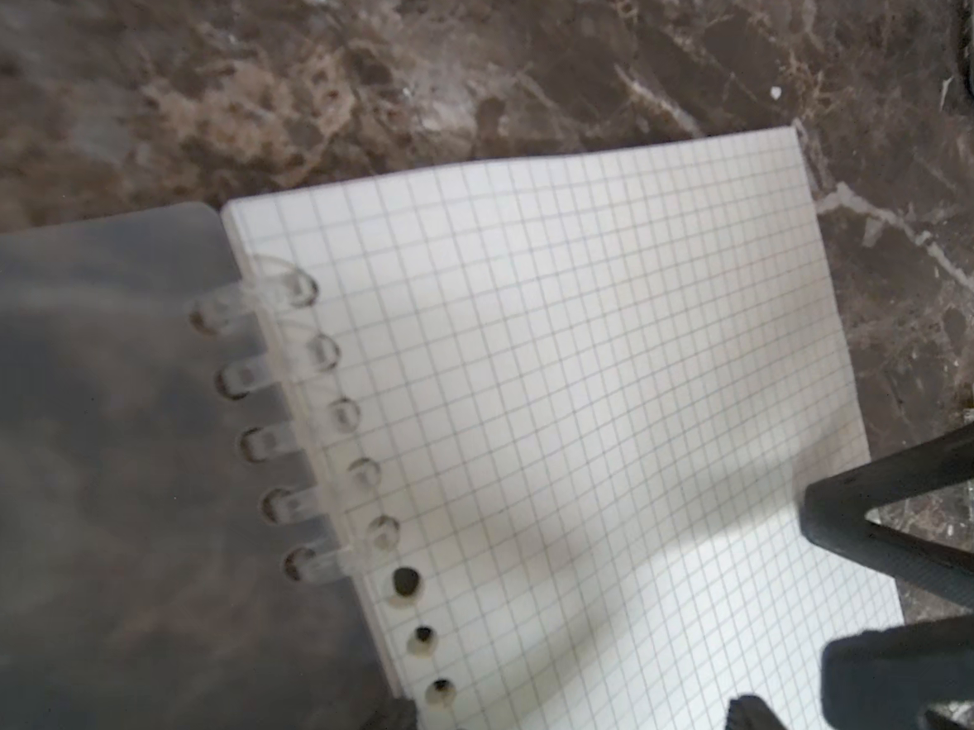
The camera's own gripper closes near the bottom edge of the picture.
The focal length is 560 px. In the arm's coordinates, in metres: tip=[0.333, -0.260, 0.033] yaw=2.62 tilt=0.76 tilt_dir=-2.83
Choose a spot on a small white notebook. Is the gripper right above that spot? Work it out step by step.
Small white notebook: at (593, 374)
Where the gripper would land: (521, 689)
Error right in the picture ≈ 0.015 m
Error up in the picture ≈ 0.060 m
Picture right, in the arm's axes = (cos(yaw), sin(yaw)) = (cos(2.62), sin(2.62)) = (-0.867, 0.498)
Picture up, in the arm's axes = (-sin(yaw), cos(yaw)) = (-0.498, -0.867)
Move = error right * picture right + error up * picture up = 0.015 * (-0.867, 0.498) + 0.060 * (-0.498, -0.867) = (-0.043, -0.045) m
New position = tip + move = (0.333, -0.260) + (-0.043, -0.045) = (0.290, -0.305) m
Distance to move = sqrt((-0.043)^2 + (-0.045)^2) = 0.062 m
Lined up (within 0.02 m)? 0.062 >= 0.02, so no
